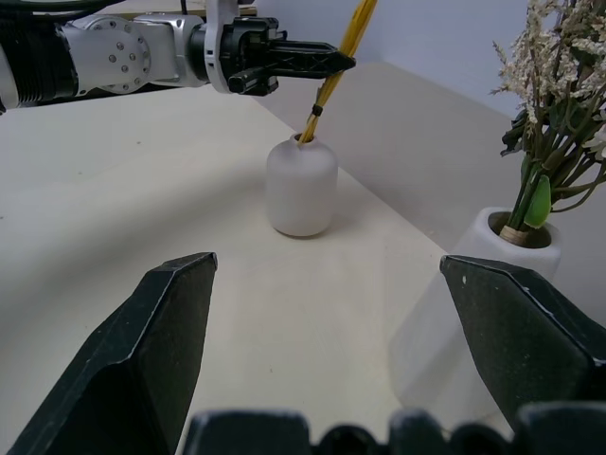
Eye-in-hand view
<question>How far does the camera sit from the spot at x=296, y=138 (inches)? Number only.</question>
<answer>13.9</answer>
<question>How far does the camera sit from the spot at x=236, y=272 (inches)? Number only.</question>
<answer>13.5</answer>
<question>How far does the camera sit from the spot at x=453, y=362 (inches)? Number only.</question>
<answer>8.4</answer>
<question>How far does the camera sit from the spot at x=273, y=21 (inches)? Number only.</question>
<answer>12.3</answer>
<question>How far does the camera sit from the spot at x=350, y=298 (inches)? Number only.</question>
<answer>12.9</answer>
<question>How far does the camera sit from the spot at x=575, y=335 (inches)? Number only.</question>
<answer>2.4</answer>
